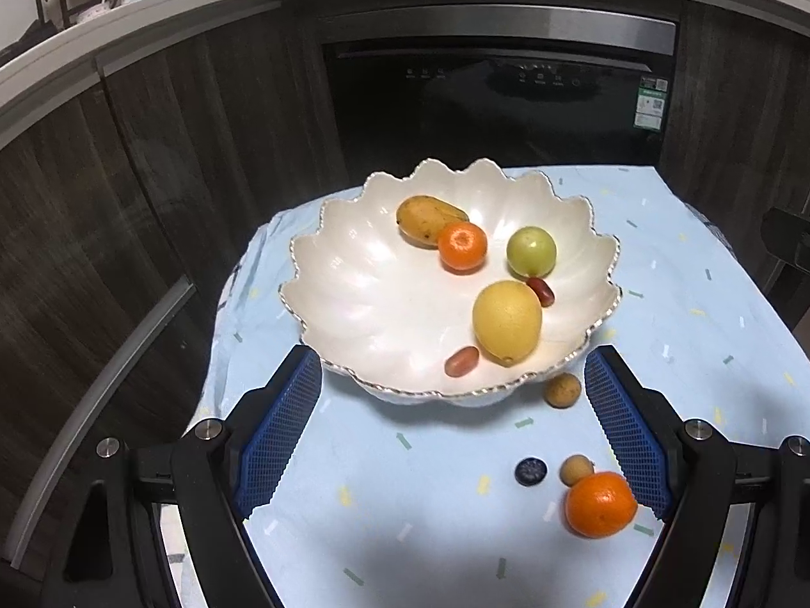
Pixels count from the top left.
gripper opening for the yellow fruit at pixel (505, 313) (cm): 5.3
width of the green fruit at pixel (530, 247) in scene (cm): 4.6
closer: the green fruit at pixel (530, 247) or the yellow fruit at pixel (505, 313): yellow fruit
